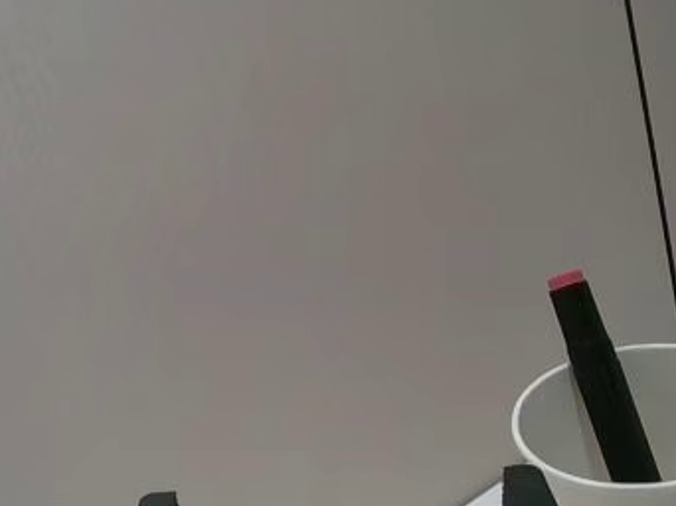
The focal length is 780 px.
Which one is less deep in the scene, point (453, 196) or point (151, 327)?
point (151, 327)

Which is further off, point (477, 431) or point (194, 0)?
point (477, 431)

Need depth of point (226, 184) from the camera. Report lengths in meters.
0.335

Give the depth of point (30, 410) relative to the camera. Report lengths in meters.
0.302

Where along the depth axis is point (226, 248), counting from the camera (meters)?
0.338

